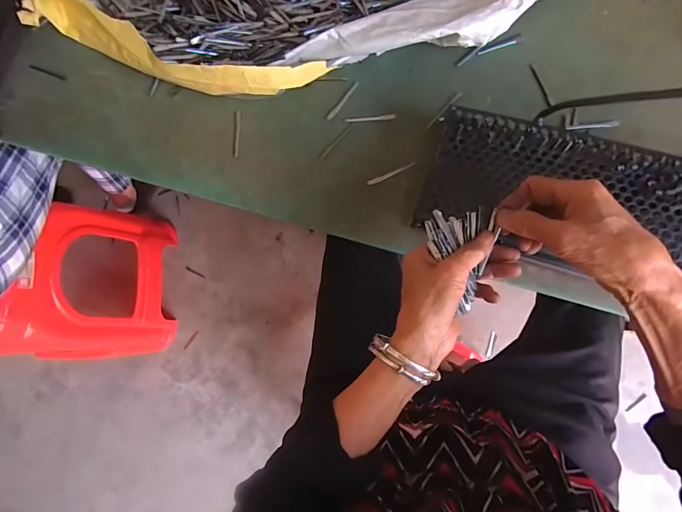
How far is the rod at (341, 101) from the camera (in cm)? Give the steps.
Edge pixels: (358, 82), (327, 120)
Physical size ≈ 6.7 cm
Size in pixels = sqrt((358 - 327)^2 + (120 - 82)^2) = 49 px
Focal length ≈ 370 px
Distance = focal length * physical size / size in pixels = 370 * 6.7 / 49 = 50.6 cm
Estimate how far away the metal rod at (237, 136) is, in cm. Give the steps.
Edge pixels: (238, 110), (236, 157)
Physical size ≈ 6.6 cm
Size in pixels = sqrt((238 - 236)^2 + (157 - 110)^2) = 47 px
Distance = focal length * physical size / size in pixels = 370 * 6.6 / 47 = 52.0 cm
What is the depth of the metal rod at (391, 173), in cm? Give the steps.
Edge pixels: (367, 184), (415, 164)
Physical size ≈ 6.9 cm
Size in pixels = sqrt((415 - 367)^2 + (184 - 164)^2) = 52 px
Distance = focal length * physical size / size in pixels = 370 * 6.9 / 52 = 49.1 cm
